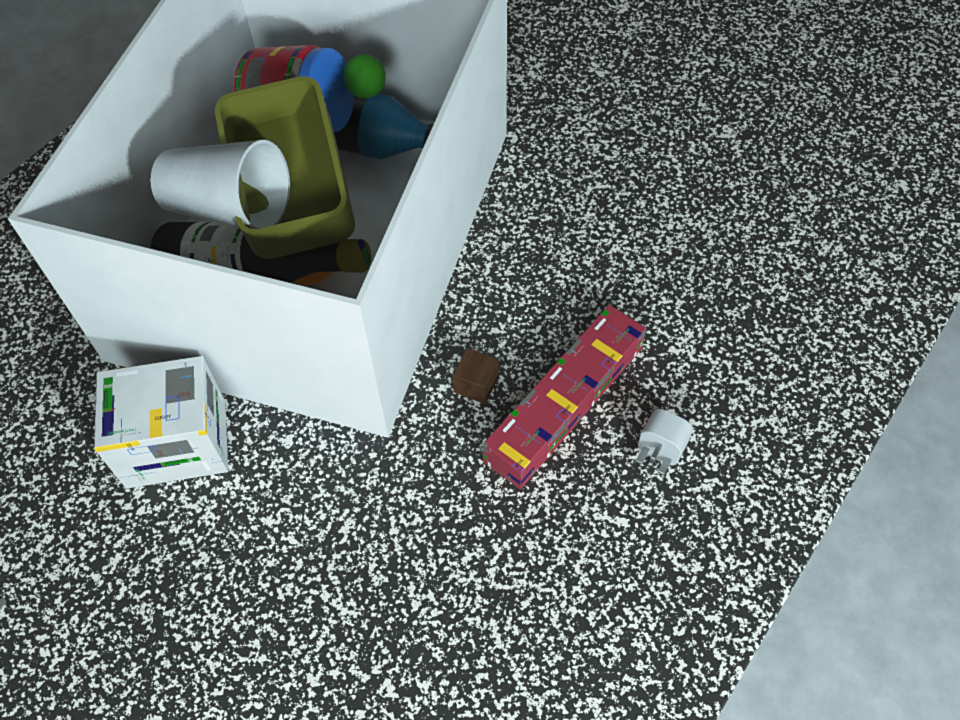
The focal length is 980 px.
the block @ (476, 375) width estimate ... 0.039 m.
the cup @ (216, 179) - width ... 0.066 m.
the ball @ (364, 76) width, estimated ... 0.041 m.
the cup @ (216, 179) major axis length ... 0.119 m.
